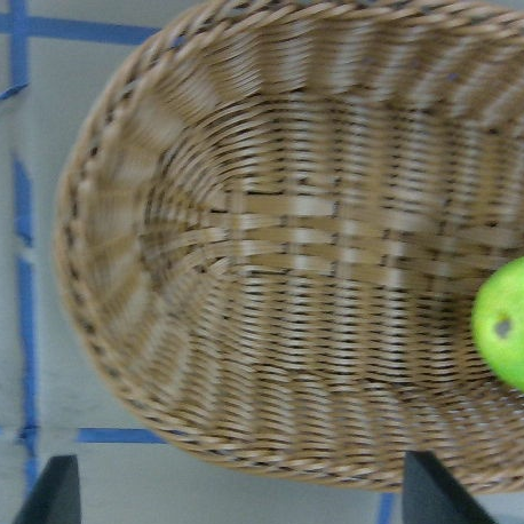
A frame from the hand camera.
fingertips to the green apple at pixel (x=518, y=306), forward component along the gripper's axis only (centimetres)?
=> Roughly 11.3 centimetres.
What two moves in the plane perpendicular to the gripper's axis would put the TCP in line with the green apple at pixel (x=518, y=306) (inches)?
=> It's 5.9 inches to the right and 1.3 inches up.
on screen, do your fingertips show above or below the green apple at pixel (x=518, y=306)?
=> In the picture, the fingertips are below the green apple at pixel (x=518, y=306).
